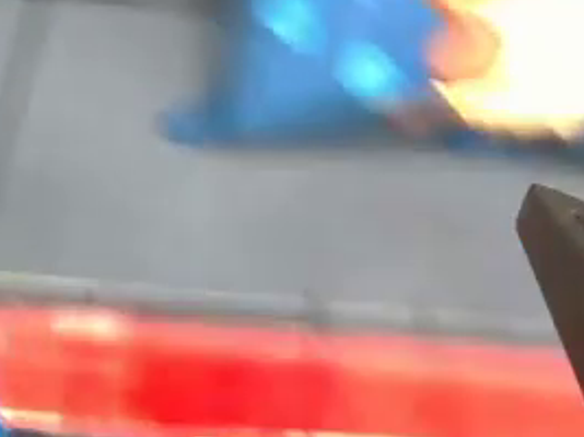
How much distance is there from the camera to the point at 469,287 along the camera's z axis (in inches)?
9.90

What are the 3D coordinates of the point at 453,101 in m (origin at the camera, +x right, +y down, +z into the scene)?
(0.055, -0.040, 0.256)

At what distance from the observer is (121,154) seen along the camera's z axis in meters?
0.26

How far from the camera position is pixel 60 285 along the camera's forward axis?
223 millimetres

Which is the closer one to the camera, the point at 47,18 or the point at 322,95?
the point at 322,95

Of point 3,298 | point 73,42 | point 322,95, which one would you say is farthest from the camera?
point 73,42

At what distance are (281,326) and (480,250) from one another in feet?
0.26

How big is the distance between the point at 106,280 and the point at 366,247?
9.0 cm

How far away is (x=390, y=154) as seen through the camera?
28.3 cm

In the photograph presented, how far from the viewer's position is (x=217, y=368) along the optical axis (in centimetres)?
23.1

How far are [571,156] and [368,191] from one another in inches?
3.48

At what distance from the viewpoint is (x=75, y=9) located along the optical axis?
0.30 meters

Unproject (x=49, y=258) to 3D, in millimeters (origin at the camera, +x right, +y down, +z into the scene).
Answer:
(-79, 13, 226)

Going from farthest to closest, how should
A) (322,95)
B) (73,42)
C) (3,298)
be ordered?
(73,42) → (322,95) → (3,298)

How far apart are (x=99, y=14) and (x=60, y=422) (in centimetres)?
17.1

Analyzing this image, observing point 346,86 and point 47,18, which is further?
point 47,18

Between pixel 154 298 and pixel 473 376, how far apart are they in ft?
0.35

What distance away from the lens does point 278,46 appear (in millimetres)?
247

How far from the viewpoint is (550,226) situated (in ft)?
0.41

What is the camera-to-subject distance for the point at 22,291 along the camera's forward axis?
0.22 metres

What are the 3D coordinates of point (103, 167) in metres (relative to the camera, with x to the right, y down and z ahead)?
(-0.068, -0.019, 0.253)

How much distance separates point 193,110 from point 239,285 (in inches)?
3.02

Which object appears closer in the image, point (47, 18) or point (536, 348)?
point (536, 348)
